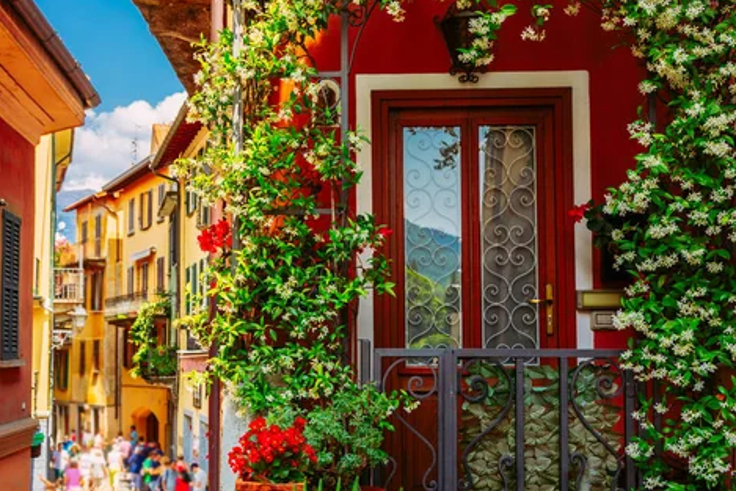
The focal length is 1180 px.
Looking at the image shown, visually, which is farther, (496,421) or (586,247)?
(586,247)

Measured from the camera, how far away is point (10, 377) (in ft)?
42.2

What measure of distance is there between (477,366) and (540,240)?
91.8 inches

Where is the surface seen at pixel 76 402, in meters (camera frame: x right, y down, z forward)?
(-13.79, 7.41, 55.55)

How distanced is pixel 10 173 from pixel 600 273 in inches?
294

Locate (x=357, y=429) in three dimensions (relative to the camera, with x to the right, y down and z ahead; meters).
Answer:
(-0.06, 0.93, 6.01)

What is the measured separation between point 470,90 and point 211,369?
268 cm

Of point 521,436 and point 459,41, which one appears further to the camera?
point 459,41

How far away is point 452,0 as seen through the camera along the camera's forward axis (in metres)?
7.96

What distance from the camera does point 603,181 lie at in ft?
25.8

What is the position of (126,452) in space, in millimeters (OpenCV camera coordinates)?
(-7293, 6252, 35485)

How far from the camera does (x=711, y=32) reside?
568 centimetres

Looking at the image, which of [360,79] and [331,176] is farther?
[360,79]

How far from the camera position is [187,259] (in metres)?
33.4

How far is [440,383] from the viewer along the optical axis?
18.4 ft

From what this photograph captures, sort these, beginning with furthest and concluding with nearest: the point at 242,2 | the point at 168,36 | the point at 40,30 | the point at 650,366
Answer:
the point at 168,36 > the point at 40,30 > the point at 242,2 > the point at 650,366

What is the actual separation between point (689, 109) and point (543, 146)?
243 centimetres

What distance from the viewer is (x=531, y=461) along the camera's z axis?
5.81 meters

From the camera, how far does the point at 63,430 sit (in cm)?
5935

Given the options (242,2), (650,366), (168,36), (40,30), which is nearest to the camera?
(650,366)

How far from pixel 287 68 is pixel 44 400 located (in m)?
16.8

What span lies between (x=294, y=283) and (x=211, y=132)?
1.36m

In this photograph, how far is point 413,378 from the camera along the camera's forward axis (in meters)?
5.73
